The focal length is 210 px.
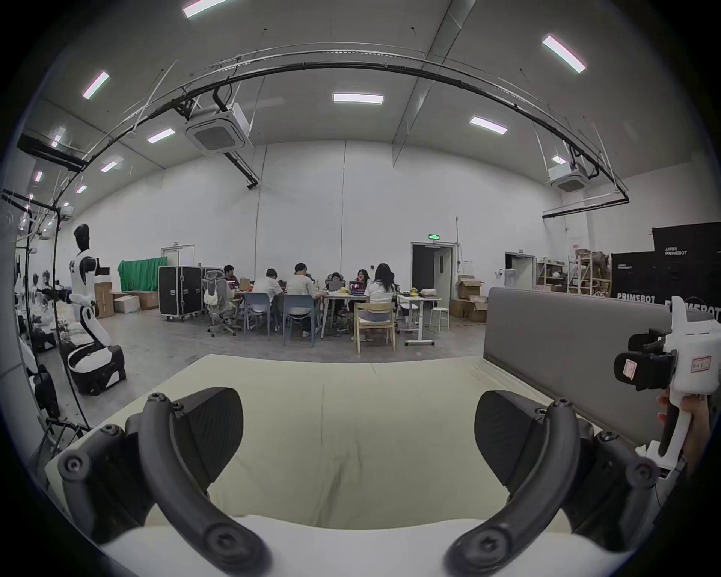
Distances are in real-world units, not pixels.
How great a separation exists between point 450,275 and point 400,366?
5.974 m

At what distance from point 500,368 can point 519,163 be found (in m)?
8.695

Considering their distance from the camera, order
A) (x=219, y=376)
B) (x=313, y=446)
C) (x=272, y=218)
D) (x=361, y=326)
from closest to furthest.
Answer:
1. (x=313, y=446)
2. (x=219, y=376)
3. (x=361, y=326)
4. (x=272, y=218)

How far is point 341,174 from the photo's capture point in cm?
589.1

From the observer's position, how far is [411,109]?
3780 mm

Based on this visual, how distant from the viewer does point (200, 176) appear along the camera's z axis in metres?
5.388

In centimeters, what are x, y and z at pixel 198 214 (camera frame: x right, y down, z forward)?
(-542.0, -250.5, 551.1)

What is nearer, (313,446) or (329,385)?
(313,446)

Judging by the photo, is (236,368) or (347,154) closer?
(236,368)

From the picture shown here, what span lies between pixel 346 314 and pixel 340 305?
1.131 feet

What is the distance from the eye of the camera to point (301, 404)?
2.730 ft

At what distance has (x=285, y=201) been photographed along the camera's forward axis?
5.795m

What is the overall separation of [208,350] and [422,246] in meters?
6.643

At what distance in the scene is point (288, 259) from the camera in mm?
5911

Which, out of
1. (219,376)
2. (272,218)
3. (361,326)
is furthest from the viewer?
(272,218)

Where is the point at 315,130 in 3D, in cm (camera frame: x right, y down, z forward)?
(-137.1, -481.9, 522.1)

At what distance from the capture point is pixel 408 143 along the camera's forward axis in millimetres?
5855

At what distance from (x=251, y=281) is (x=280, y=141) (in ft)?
15.180

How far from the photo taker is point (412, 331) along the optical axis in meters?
4.155

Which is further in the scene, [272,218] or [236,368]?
[272,218]

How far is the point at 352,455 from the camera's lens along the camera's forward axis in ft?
1.786

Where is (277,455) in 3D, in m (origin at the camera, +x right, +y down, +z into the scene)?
(-0.262, 0.521, 0.505)

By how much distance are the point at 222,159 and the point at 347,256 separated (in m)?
5.657
